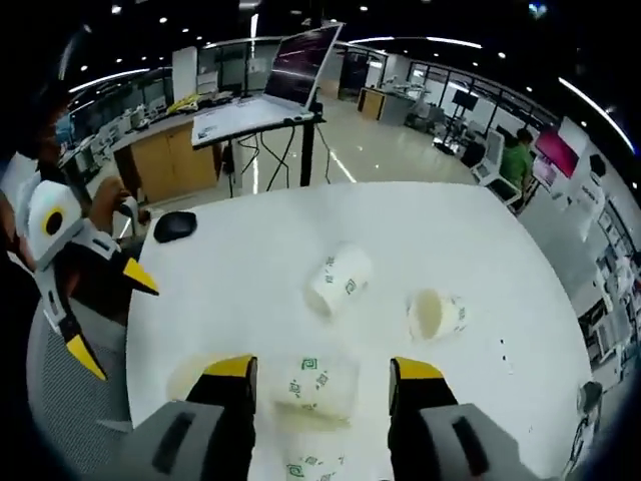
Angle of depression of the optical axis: 47 deg
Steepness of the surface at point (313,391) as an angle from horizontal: 25 deg
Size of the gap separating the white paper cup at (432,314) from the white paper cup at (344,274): 2.9 in
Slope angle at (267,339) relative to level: 0 deg
